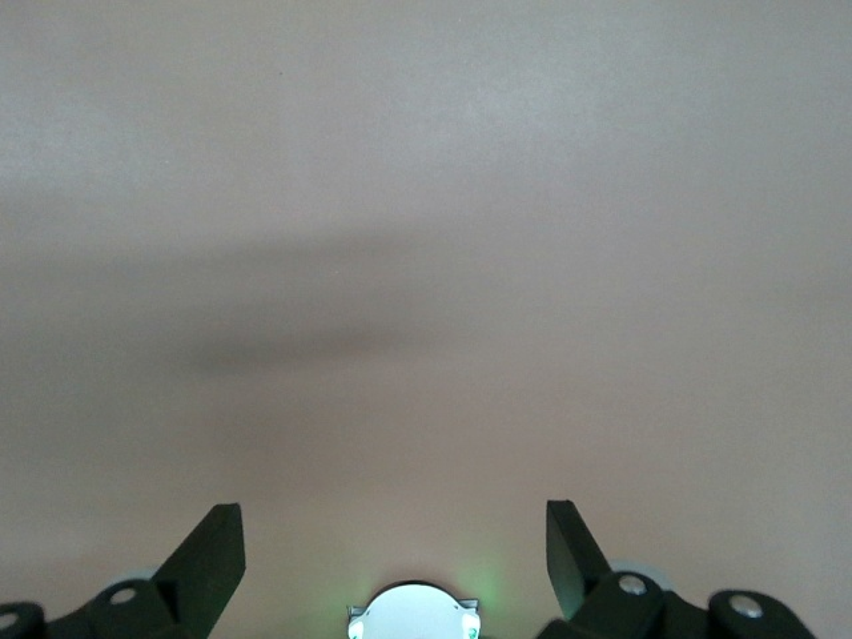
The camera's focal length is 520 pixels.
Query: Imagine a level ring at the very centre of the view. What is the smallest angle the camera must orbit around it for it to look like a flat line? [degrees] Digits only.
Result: 73
